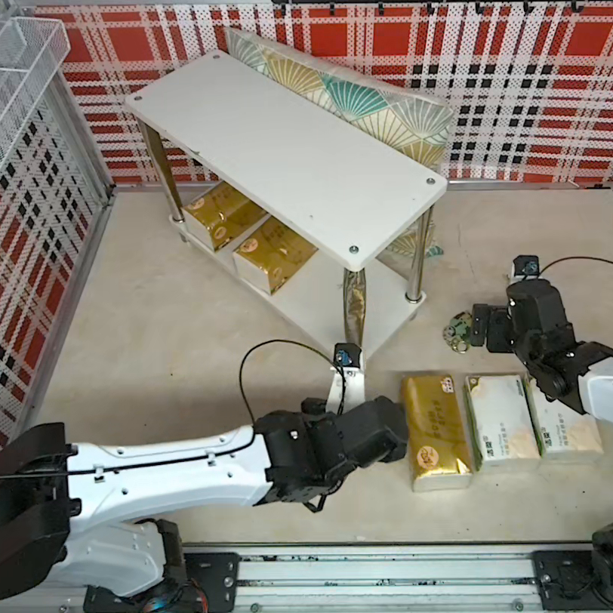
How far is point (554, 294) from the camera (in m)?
0.690
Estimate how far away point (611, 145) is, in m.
1.202
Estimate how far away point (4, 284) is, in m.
0.926
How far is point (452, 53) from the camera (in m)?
1.045
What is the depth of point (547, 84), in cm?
109.9
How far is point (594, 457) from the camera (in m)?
0.839
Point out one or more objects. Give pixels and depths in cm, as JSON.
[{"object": "fan pattern cushion", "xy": [421, 131], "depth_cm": 81.1}, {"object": "green sloth figure keychain", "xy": [458, 334], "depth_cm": 98.6}, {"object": "white two-tier shelf", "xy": [316, 219], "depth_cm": 71.9}]
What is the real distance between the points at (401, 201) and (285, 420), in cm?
31.7
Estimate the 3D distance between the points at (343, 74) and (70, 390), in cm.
69.9
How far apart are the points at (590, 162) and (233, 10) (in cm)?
82.9
